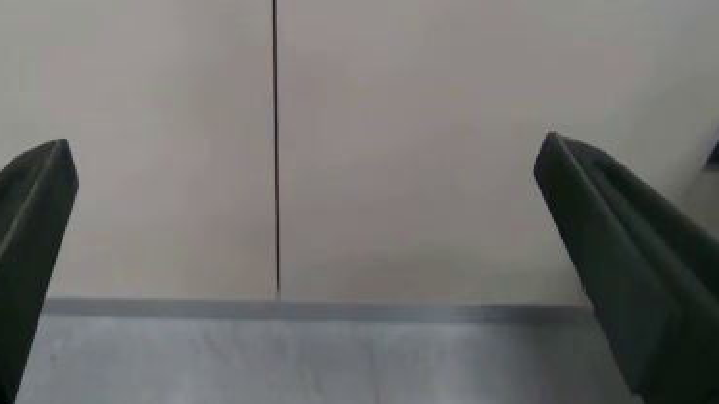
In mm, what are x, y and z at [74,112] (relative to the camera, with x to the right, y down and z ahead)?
(-259, -81, 531)

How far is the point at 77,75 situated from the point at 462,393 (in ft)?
1.982

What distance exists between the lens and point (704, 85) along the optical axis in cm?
57.0

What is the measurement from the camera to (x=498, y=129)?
1.927 feet

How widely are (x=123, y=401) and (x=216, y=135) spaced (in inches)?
16.14

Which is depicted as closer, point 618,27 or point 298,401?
point 618,27

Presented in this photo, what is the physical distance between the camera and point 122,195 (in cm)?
61.0

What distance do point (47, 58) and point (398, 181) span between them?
346 mm

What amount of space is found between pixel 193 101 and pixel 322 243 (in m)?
0.229

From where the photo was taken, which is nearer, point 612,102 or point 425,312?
point 612,102

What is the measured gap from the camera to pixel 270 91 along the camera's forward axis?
1.756 ft

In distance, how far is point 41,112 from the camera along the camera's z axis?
0.527 meters

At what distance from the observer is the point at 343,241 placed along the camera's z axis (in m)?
0.686

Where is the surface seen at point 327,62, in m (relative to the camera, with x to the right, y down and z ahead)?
(-0.028, -0.117, 0.520)

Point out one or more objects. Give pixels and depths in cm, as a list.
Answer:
- cabinet doors [275, 60]: 51.8 cm

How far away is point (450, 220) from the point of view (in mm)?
672

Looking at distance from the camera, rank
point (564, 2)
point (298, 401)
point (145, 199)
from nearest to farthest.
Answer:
point (564, 2)
point (145, 199)
point (298, 401)

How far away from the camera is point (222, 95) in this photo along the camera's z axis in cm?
53.4
